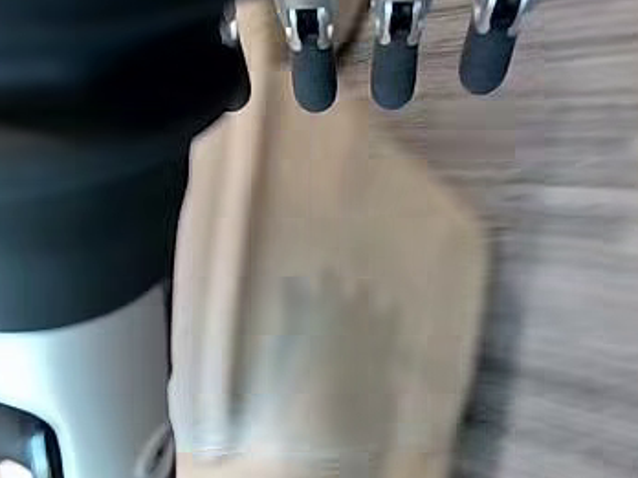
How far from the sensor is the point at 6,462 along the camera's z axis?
2.86 inches

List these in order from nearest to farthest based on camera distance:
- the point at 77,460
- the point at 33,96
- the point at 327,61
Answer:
the point at 33,96
the point at 77,460
the point at 327,61

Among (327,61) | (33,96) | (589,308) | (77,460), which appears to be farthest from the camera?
(589,308)

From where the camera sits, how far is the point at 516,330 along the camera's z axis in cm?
67.5

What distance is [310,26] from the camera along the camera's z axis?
6.32 inches

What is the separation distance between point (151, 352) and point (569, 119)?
707 millimetres

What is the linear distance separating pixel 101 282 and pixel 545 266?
672 mm

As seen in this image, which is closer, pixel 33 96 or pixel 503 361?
pixel 33 96

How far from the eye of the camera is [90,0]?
46mm

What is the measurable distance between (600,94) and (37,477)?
2.379 feet

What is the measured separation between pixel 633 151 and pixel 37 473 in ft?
2.292

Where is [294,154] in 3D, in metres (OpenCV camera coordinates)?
(-0.013, -0.046, 0.311)

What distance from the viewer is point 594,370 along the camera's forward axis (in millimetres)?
630

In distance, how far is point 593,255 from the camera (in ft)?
2.133

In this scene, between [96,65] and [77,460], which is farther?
[77,460]

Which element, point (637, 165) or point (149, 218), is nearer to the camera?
point (149, 218)

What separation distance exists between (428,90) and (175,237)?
765 mm

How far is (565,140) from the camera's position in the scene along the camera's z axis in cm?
68.6

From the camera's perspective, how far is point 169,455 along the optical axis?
87 millimetres

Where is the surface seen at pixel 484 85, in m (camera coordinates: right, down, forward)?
(0.052, -0.049, 0.183)

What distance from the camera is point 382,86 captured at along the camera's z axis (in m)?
0.191

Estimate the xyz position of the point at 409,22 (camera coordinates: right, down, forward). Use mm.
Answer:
(26, -62, 166)

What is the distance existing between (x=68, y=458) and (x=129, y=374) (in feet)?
0.045
